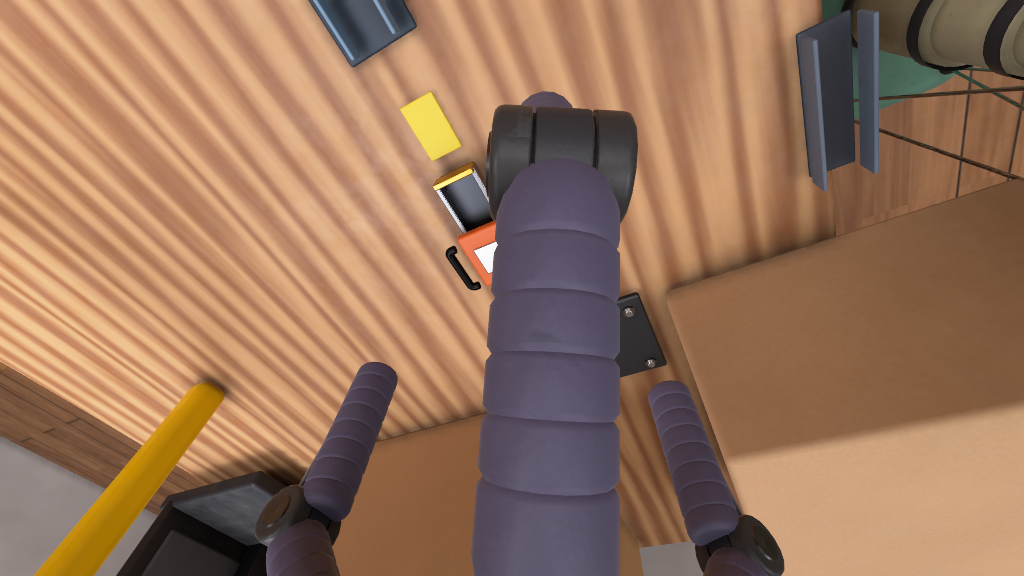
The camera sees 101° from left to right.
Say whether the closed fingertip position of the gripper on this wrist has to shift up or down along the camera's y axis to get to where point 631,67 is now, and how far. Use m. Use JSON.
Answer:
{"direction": "up", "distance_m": 0.264}

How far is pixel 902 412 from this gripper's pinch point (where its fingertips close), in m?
0.467

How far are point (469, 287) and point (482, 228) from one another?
96 millimetres

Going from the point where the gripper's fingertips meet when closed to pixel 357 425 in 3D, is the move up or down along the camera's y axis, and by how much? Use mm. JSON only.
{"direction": "down", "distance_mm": 31}

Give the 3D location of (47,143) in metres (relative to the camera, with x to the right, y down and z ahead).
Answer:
(-0.646, -0.201, 0.587)

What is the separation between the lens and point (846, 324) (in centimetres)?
49.1

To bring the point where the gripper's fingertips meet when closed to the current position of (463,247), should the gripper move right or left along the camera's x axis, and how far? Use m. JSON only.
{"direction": "left", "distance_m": 0.073}

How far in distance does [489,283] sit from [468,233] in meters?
0.085

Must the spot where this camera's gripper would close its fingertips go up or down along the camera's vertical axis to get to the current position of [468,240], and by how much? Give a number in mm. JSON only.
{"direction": "up", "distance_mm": 74}

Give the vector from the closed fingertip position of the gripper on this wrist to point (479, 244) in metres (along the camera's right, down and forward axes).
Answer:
(-0.050, -0.069, 0.454)

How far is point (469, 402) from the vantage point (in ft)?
2.886

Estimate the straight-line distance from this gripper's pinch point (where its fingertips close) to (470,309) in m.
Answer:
0.600

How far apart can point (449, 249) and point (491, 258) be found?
0.060 m

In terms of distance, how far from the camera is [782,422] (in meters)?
0.443

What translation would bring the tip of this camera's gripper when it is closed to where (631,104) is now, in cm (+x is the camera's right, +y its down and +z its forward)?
(14.0, -23.1, 38.1)

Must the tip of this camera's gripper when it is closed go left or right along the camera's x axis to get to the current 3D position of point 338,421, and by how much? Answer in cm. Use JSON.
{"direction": "left", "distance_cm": 5.6}

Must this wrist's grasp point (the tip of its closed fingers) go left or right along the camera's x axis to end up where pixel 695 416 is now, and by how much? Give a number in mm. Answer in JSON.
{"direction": "right", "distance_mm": 52}

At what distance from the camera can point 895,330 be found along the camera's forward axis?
0.460 meters

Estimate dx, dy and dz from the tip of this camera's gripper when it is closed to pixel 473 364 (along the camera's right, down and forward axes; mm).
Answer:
(-79, 138, 678)

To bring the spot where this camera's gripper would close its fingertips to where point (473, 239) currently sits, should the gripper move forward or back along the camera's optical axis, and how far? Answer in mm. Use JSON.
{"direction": "forward", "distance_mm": 450}
